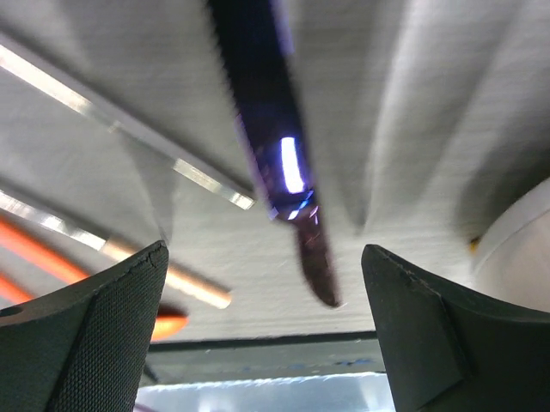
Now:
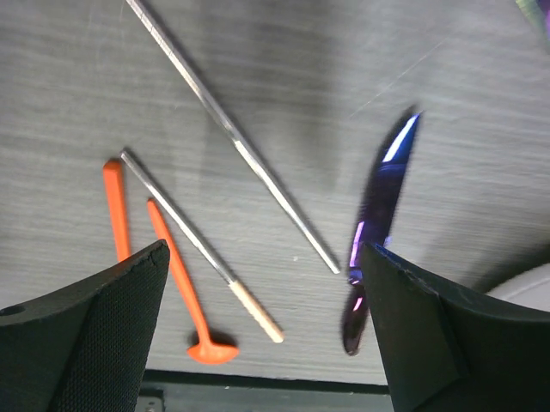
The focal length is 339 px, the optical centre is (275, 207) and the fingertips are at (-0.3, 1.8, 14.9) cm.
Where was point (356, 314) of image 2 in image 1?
[313, 261]
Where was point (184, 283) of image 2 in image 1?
[39, 255]
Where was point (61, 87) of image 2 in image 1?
out of view
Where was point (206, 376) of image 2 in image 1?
[173, 345]
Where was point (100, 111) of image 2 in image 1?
out of view
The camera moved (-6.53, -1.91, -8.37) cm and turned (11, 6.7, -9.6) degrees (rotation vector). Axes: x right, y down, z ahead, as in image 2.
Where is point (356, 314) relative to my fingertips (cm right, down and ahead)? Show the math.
Same point in image 1: (313, 261)
Lens distortion: small
Without the rotation = (313, 261) rotated by (-11, -6.7, 9.6) degrees = (259, 333)
Disparity in x = 259 - 356 = -97 px
Pixels from centre = 259 - 275 = -16 px
Depth = (focal length * move right - pixels from centre * move ahead) / disparity = (339 * (-6.53) - (-16) * (-8.37)) / (-97) = (-2213.67 - 133.92) / (-97) = -2347.59 / (-97) = 24.2 cm
Right of the camera = (x - centre x) * depth / focal length = (356 - 275) * 24.2 / 339 = 5.8 cm
Down from the camera = (y - centre y) * depth / focal length = (314 - 207) * 24.2 / 339 = 7.6 cm
From the fingertips = (right, down, depth) - fingertips = (5.8, 7.6, 24.2) - (-0.3, 1.8, 14.9) = (6.1, 5.8, 9.3) cm
Between the fingers? no
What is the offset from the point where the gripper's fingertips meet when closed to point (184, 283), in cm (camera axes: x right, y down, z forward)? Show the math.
Same point in image 1: (39, 255)
Lens distortion: small
Without the rotation = (39, 255) rotated by (-11, -6.7, 9.6) degrees = (-48, 282)
Disparity in x = -48 - 184 = -232 px
Pixels from centre = -48 - 275 = -323 px
Depth = (focal length * move right - pixels from centre * move ahead) / disparity = (339 * (-6.53) - (-323) * (-8.37)) / (-232) = (-2213.67 - 2703.51) / (-232) = -4917.18 / (-232) = 21.2 cm
Right of the camera = (x - centre x) * depth / focal length = (184 - 275) * 21.2 / 339 = -5.7 cm
Down from the camera = (y - centre y) * depth / focal length = (283 - 207) * 21.2 / 339 = 4.8 cm
From the fingertips = (right, down, depth) - fingertips = (-5.7, 4.8, 21.2) - (-0.3, 1.8, 14.9) = (-5.4, 3.0, 6.3) cm
Between the fingers? no
